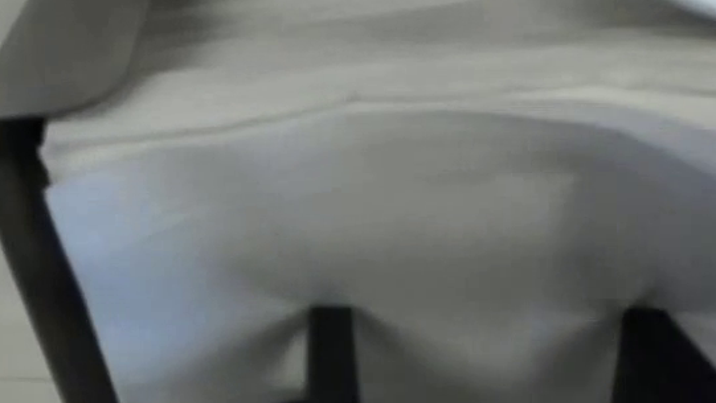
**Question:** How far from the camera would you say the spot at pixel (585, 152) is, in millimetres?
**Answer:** Its depth is about 142 mm.

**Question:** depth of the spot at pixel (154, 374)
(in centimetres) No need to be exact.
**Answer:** That's 16 cm.

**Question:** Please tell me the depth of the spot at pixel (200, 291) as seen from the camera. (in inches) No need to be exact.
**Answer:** 6 in.

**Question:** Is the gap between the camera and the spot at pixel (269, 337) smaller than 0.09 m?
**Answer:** No

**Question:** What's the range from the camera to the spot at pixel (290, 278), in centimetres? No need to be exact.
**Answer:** Approximately 15 cm.

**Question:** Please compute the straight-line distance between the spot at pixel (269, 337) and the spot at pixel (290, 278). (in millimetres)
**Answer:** Approximately 13 mm.

